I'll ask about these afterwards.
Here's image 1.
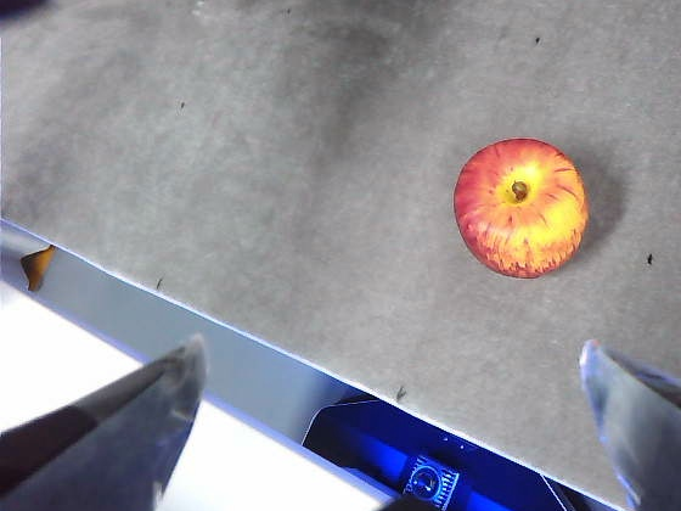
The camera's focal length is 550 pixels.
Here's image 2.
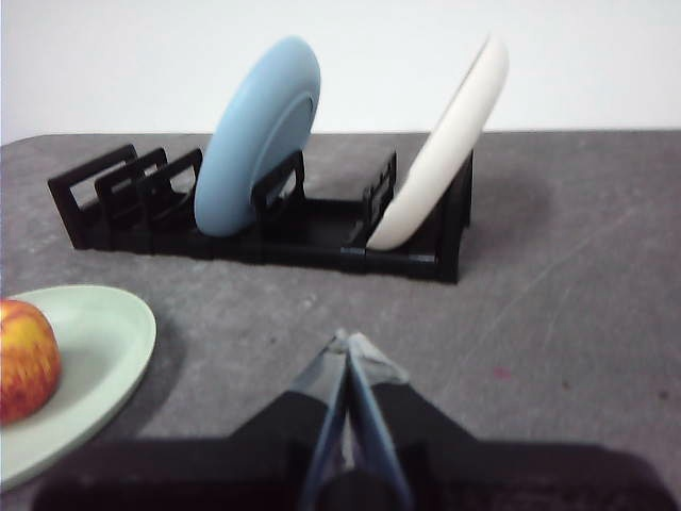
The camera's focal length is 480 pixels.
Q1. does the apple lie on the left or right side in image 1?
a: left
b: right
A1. b

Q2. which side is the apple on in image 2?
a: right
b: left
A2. b

